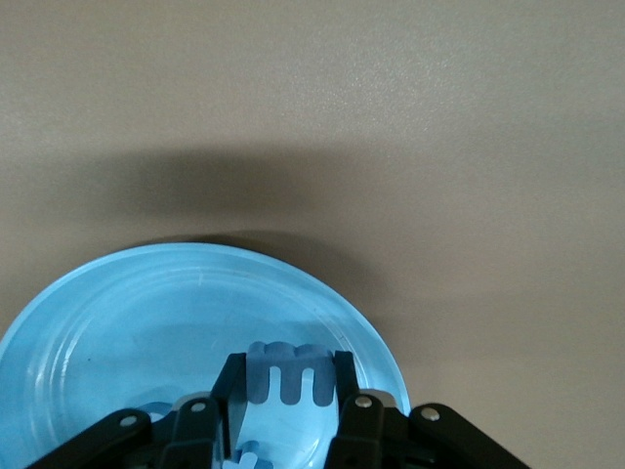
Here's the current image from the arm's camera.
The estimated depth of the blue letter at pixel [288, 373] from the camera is 5.8 inches.
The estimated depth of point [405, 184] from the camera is 6.8 inches.
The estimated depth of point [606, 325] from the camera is 7.5 inches.
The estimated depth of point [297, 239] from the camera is 7.0 inches.
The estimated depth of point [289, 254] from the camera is 7.1 inches.
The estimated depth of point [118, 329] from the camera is 7.3 inches.
